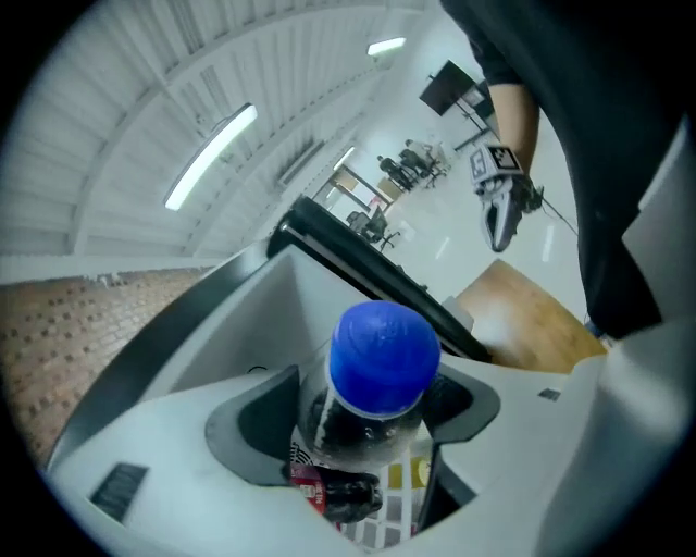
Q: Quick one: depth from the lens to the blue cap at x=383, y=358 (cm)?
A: 5.3cm
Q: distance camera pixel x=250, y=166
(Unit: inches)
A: 74.1in
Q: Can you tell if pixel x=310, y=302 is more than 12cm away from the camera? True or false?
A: true
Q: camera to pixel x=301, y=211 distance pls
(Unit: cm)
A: 16.3cm
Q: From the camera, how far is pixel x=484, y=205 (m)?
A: 0.262m
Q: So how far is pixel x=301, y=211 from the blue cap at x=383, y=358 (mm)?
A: 160mm
